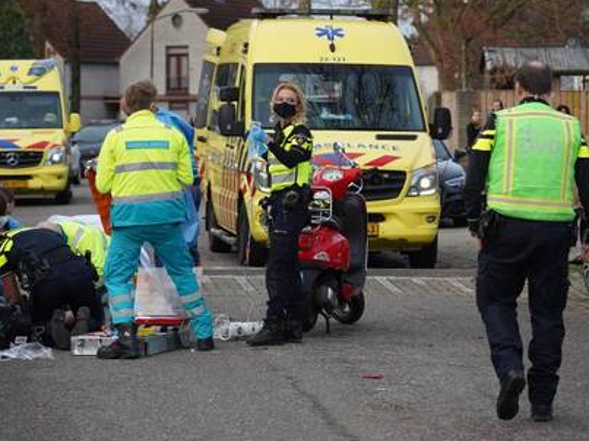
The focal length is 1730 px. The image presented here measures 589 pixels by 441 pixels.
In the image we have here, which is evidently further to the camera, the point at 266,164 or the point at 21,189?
the point at 21,189

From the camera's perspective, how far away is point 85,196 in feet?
123

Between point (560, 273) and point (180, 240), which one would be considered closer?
point (560, 273)

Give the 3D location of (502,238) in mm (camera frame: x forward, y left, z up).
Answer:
(8747, -1053, -93)

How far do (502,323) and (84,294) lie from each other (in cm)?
431

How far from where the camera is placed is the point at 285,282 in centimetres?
1207

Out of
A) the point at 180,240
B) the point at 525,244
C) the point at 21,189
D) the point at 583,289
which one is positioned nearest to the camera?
the point at 525,244

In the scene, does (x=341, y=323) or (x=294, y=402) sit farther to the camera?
(x=341, y=323)

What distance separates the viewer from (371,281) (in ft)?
56.3

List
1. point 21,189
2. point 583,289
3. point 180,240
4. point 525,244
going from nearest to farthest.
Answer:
1. point 525,244
2. point 180,240
3. point 583,289
4. point 21,189

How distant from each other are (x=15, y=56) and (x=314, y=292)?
1748 inches

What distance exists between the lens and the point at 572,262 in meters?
18.9

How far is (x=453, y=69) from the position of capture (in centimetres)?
5895

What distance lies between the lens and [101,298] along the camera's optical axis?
41.7 ft

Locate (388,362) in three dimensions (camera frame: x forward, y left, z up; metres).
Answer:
(11.08, -0.60, -0.91)

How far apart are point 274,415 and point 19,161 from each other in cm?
2305

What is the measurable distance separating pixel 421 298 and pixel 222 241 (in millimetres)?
6487

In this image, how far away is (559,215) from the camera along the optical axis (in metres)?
8.75

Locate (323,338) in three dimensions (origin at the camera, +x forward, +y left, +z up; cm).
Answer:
(1261, -21, -86)

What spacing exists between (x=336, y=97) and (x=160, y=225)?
7422 mm

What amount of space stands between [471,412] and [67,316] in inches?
153

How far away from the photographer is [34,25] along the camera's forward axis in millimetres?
63781

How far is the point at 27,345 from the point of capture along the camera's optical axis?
11.8 meters
